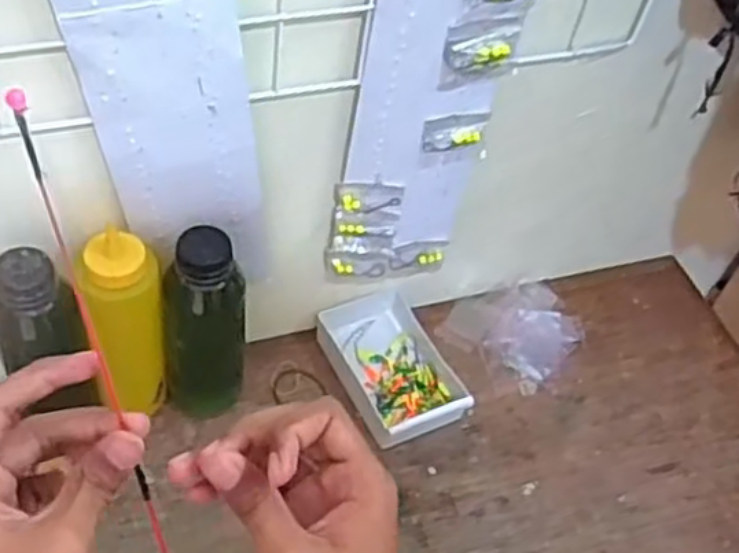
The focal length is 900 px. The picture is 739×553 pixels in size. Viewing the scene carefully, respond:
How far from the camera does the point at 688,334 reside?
2.882ft

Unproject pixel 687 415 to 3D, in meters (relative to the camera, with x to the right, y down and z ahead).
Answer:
(0.289, 0.128, 0.832)

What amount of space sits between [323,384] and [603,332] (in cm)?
27.4

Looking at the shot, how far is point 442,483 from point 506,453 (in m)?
0.064

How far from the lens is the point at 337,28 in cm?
58.8

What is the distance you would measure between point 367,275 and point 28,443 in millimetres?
414

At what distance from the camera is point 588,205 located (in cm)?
86.7

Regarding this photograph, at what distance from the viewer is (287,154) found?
0.665 metres

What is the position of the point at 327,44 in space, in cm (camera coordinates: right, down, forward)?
(-2.9, -14.9, 59.4)

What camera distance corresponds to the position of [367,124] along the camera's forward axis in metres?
0.643

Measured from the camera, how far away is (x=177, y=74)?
541 millimetres

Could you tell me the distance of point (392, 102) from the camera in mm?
627

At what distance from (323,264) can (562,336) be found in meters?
0.249

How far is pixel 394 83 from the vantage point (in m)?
0.614

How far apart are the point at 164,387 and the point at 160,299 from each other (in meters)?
0.100

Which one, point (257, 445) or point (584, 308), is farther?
point (584, 308)

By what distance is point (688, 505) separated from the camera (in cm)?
76.6

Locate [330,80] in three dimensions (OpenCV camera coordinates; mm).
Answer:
(-27, -130, 611)
